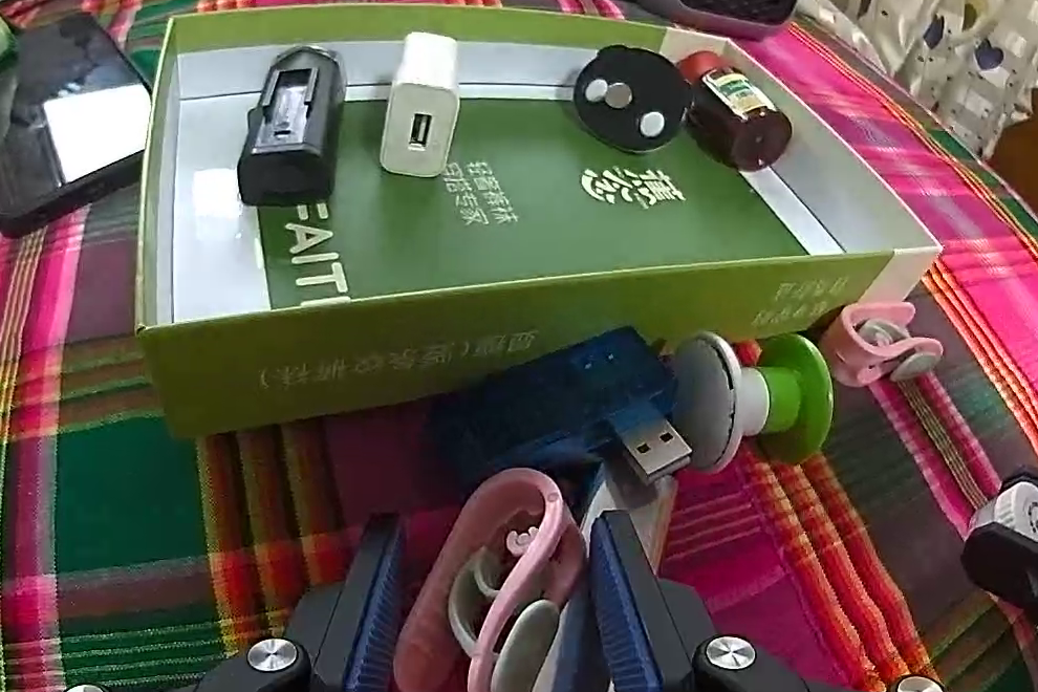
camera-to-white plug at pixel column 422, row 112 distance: 7 inches.
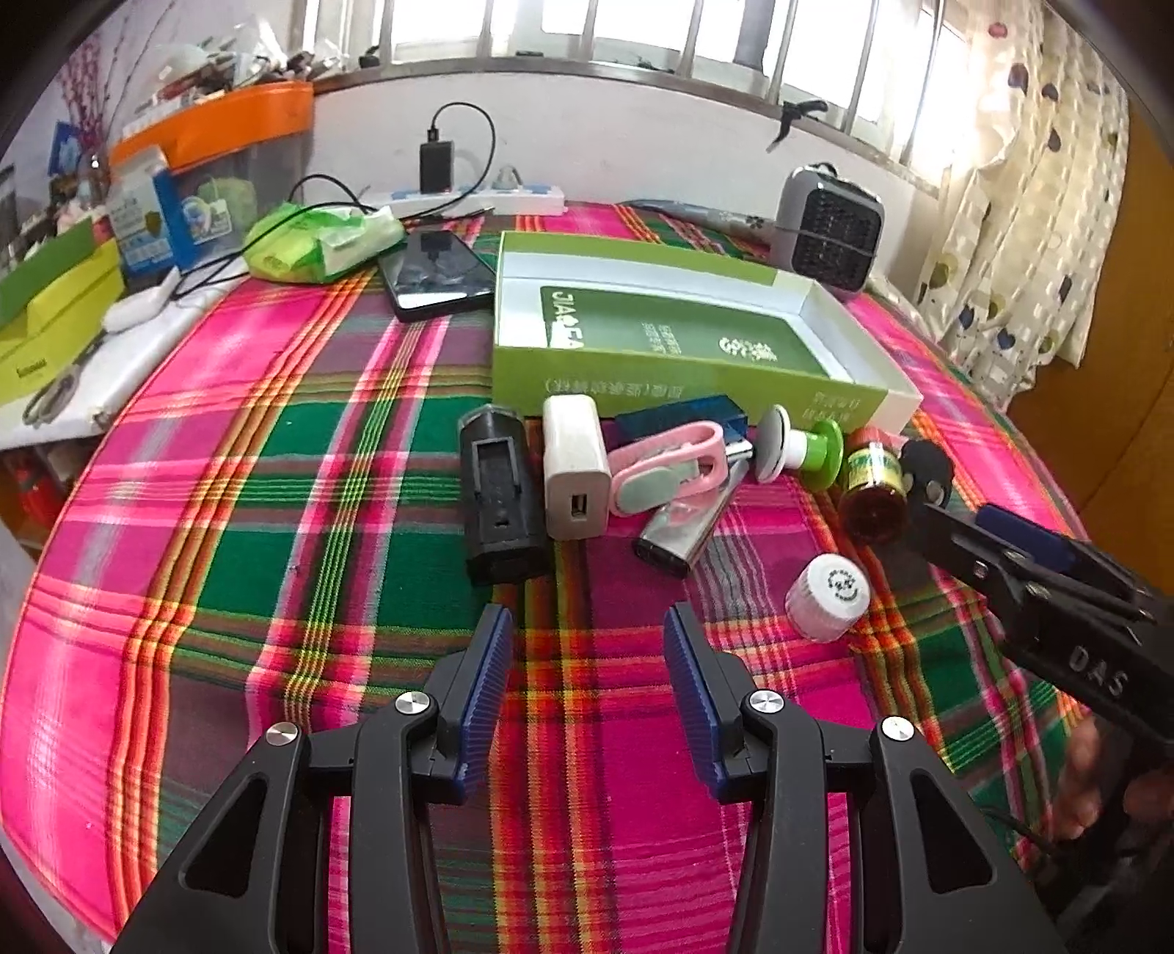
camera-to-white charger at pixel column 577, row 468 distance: 5 inches.
